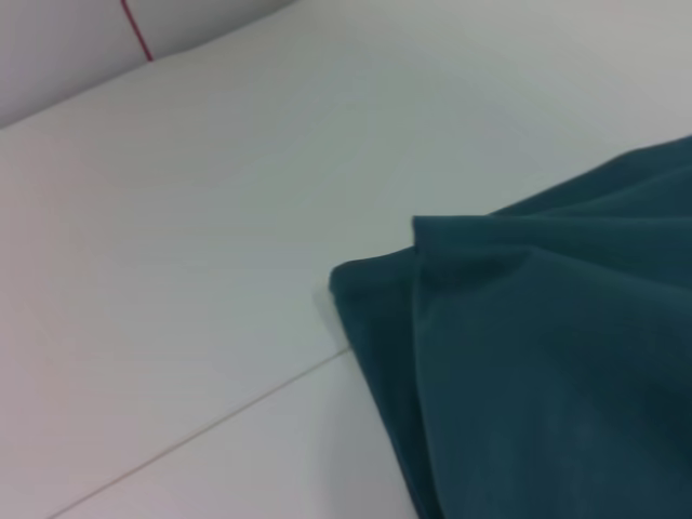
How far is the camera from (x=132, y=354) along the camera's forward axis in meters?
0.36

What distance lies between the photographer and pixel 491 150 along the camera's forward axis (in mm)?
413

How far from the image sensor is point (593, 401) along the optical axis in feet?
0.83

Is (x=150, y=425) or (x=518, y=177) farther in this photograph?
(x=518, y=177)

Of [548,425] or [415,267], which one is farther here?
[415,267]

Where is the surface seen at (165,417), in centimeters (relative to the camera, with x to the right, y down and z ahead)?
(-8.3, 7.4, 31.7)

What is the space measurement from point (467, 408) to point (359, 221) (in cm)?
16.0

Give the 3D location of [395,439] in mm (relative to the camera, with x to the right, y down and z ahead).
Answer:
(23, 71, 266)

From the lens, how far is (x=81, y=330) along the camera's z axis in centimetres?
39.5

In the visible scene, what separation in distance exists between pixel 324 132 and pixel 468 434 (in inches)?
11.96

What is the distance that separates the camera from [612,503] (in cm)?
22.1

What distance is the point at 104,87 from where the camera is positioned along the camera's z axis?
752 millimetres

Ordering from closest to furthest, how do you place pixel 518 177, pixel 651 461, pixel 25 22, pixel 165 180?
pixel 651 461
pixel 518 177
pixel 165 180
pixel 25 22

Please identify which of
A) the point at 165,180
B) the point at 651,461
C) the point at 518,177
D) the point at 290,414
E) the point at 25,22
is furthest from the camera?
the point at 25,22

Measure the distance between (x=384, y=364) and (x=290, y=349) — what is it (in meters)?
0.05

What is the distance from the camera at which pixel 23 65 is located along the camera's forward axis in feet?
2.39

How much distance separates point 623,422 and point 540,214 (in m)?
0.13

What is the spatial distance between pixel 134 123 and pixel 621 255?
485mm

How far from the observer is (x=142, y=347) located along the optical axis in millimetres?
365

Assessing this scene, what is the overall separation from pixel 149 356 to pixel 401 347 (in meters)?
0.14

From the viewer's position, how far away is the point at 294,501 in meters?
0.26

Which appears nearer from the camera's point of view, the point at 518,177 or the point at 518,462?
the point at 518,462

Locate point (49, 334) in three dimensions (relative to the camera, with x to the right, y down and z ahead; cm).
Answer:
(-17.5, 4.3, 40.2)
